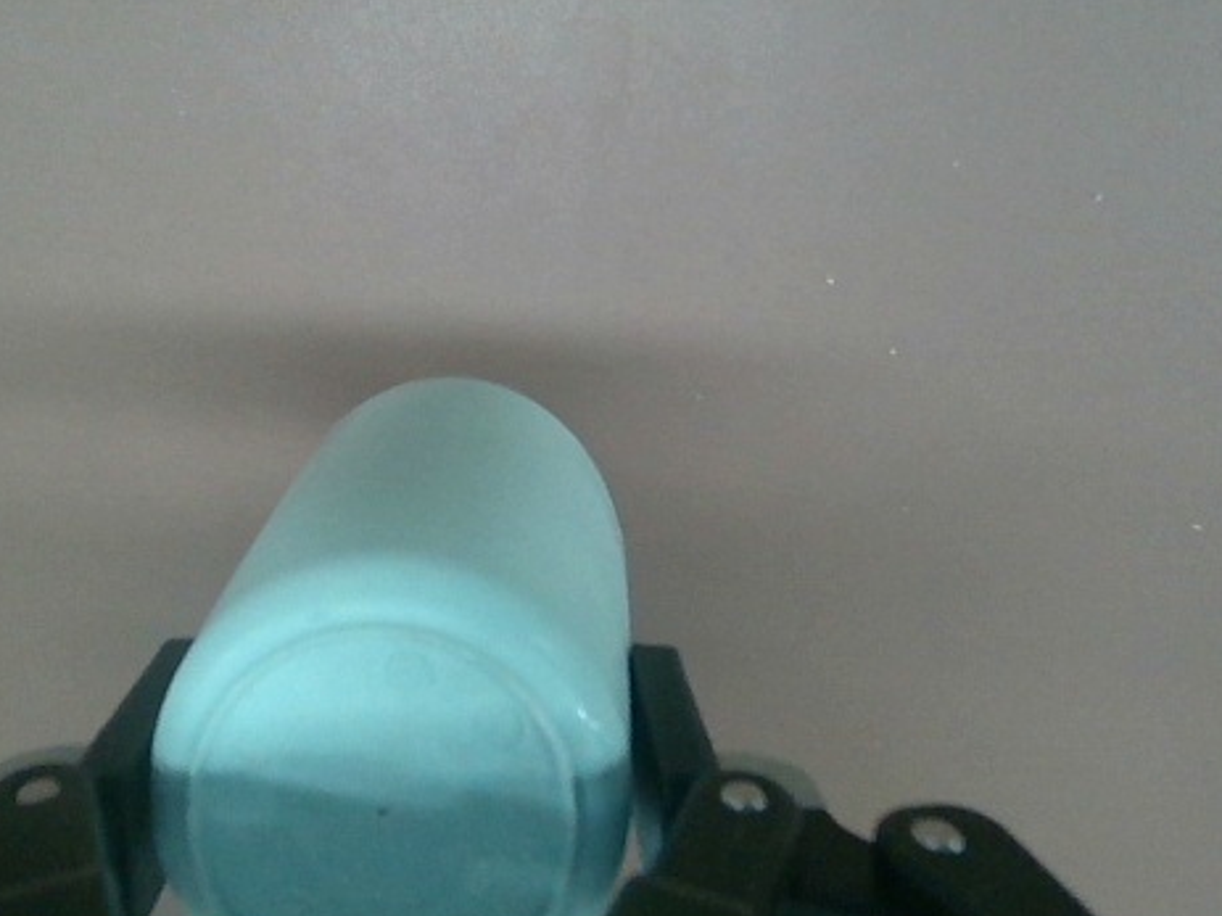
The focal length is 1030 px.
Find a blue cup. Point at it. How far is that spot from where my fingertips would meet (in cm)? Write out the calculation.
Where the fingertips would meet: pixel (427, 692), depth ≈ 16.4 cm
Blue cup: pixel (391, 740), depth ≈ 11.7 cm
Forward = object depth - fingertip depth = 11.7 - 16.4 = -4.7 cm
Right of the fingertips ≈ -0.1 cm
Down from the fingertips ≈ -1.2 cm
Total distance = √(forward² + right² + down²) = √((-4.7)² + (-0.1)² + (-1.2)²) = 4.9 cm
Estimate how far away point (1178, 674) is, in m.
0.351
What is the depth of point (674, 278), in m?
0.335
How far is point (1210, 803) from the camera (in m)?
0.357
